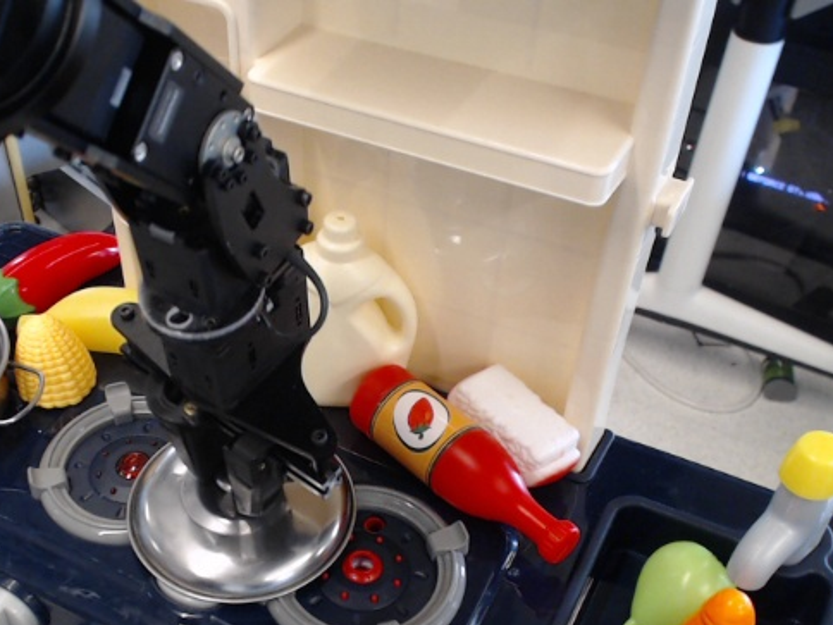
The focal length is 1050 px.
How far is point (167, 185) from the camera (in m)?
0.258
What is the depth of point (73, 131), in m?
0.232
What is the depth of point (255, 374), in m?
0.359
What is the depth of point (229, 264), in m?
0.309
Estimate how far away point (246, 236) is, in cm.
29.4
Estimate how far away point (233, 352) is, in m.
0.338
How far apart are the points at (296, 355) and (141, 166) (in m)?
0.134
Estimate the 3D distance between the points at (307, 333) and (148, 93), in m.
0.145
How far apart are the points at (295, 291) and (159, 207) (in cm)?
6.4
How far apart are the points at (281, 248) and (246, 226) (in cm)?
2.7
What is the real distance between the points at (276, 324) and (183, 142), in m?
0.105
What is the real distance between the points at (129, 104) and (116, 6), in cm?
2.4
